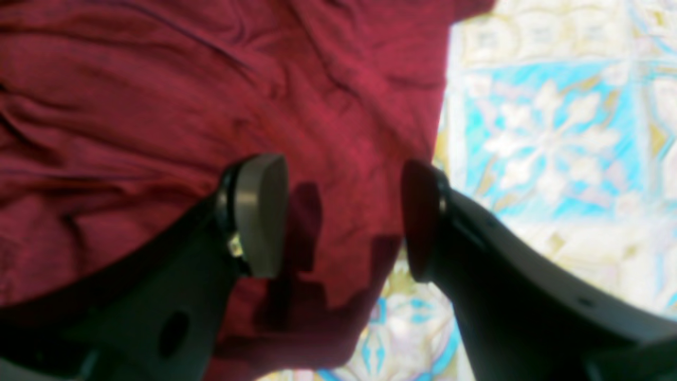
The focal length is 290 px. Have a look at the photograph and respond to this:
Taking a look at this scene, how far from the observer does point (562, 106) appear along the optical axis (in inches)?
5.80

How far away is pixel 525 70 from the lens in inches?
5.93

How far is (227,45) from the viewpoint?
0.139 metres

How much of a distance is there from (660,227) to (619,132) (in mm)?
49

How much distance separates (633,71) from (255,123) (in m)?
0.192

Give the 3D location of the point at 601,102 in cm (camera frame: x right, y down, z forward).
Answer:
(13.3, -4.5, 14.5)

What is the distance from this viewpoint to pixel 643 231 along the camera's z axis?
0.136m

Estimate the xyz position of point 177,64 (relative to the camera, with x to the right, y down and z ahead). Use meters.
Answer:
(-0.079, -0.062, 0.141)

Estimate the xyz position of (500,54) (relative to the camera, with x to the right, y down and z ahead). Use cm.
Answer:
(8.6, -7.2, 15.3)

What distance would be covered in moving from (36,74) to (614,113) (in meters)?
0.292

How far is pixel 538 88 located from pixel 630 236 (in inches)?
3.31

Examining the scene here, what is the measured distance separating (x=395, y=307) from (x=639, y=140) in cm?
14.6

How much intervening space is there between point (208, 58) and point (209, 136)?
39mm

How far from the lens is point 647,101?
14.2 cm

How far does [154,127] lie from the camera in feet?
0.455

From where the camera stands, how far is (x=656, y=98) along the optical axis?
14.2 centimetres

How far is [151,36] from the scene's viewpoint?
0.143 meters

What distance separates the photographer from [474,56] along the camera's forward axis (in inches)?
6.03
